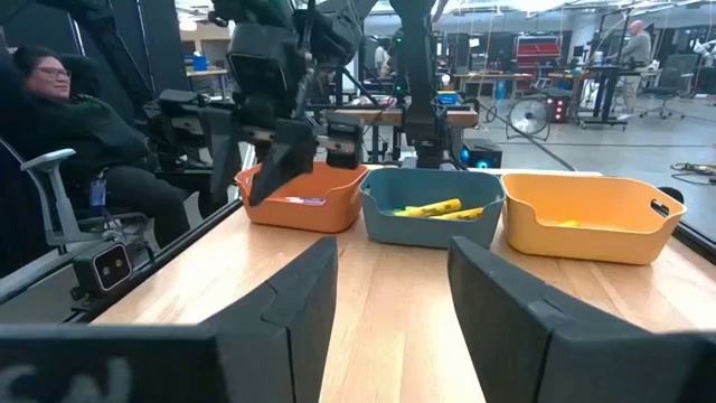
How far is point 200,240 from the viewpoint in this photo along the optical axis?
0.562 metres

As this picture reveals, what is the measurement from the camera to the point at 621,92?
382.2 cm

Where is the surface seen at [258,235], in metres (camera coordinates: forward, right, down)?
(0.569, -0.159, 0.051)

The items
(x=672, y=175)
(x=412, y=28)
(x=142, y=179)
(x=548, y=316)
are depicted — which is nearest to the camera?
(x=548, y=316)

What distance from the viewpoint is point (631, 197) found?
1.771 feet

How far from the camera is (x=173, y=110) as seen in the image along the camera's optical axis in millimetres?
335

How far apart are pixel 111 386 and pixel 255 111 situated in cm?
30.3

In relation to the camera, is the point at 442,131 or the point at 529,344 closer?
the point at 529,344

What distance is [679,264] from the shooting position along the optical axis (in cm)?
47.4

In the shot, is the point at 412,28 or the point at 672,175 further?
the point at 672,175

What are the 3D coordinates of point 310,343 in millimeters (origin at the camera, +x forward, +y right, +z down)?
(74, -10, 29)

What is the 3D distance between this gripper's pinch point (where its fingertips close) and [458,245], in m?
0.021

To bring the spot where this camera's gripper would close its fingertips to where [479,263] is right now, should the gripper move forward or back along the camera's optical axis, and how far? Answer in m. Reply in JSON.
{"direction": "back", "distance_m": 0.024}

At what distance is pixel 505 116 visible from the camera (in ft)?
12.249

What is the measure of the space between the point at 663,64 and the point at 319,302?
4.973 metres

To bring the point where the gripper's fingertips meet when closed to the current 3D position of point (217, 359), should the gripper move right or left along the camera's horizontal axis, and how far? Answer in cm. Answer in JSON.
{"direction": "left", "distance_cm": 2.5}

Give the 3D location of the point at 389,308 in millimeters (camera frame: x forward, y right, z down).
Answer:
(403, 33, 117)

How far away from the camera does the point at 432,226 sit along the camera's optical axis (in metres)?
0.505

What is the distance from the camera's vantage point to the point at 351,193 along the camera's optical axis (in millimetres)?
566

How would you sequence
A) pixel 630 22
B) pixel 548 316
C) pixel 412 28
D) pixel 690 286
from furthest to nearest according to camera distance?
pixel 630 22 > pixel 412 28 > pixel 690 286 > pixel 548 316

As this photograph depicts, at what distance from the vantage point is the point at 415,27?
616 mm

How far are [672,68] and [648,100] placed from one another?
0.340 metres

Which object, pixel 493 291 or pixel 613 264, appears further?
pixel 613 264

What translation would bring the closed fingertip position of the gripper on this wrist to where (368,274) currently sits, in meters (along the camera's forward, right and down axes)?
(0.357, 0.000, 0.073)

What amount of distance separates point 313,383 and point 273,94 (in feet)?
0.909

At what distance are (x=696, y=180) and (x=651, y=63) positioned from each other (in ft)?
5.279

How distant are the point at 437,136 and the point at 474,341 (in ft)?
2.153
